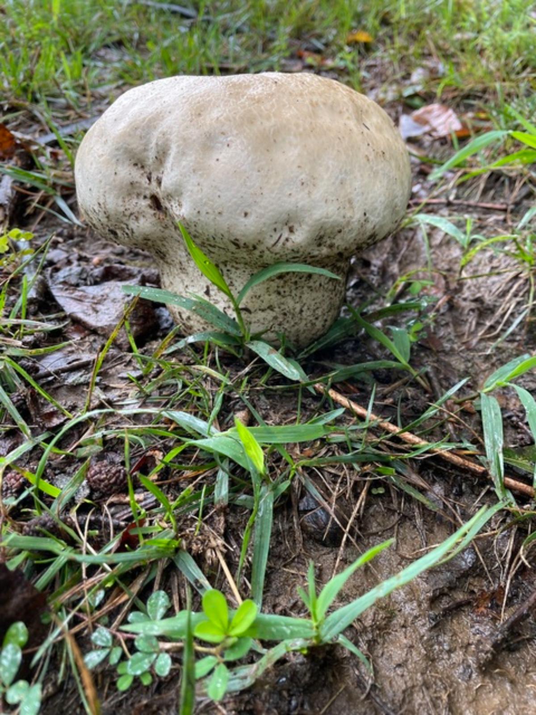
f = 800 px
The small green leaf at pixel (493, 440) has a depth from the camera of 26.6 cm.
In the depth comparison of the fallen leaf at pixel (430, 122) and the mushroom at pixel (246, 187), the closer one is the mushroom.
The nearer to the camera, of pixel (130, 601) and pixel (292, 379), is pixel (130, 601).
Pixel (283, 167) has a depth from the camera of 24.8 cm.
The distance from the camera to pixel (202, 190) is 25.0 cm.
